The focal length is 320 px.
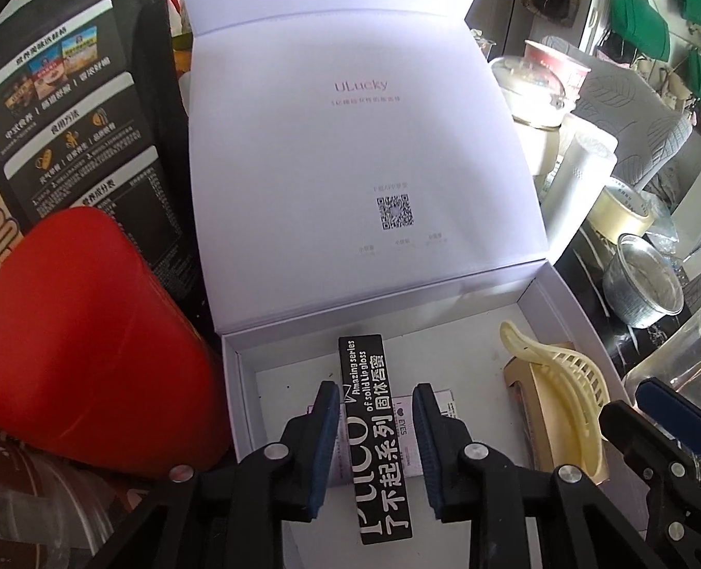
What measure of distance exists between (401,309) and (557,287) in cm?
11.5

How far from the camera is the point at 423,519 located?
147 mm

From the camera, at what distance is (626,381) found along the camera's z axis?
0.18 meters

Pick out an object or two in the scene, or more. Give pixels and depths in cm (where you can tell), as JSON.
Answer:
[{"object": "red container", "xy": [80, 336]}, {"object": "raised lid", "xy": [364, 177], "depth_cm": 17.4}, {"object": "open lavender gift box", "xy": [250, 424], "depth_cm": 15.7}, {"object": "long black lip gloss carton", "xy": [374, 440], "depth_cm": 14.8}, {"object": "black printed pouch", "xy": [68, 130]}]

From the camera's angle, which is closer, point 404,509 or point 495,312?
point 404,509

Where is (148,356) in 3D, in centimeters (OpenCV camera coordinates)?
(-7.7, 2.5, 10.0)

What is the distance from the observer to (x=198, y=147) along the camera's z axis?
6.37 inches

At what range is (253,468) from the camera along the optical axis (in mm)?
69

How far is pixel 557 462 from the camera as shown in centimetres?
12.9

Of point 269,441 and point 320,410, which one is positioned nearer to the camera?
point 320,410

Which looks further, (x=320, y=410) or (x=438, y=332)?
(x=438, y=332)

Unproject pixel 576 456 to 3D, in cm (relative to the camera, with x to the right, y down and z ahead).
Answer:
(13.0, 9.8, 12.9)

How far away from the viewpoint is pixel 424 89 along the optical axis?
0.599ft

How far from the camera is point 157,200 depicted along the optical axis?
161 mm

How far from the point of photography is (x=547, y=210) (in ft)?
0.76

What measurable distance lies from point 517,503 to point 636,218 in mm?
388

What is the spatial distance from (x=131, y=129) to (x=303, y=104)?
103 millimetres

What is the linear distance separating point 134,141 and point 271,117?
0.08 m
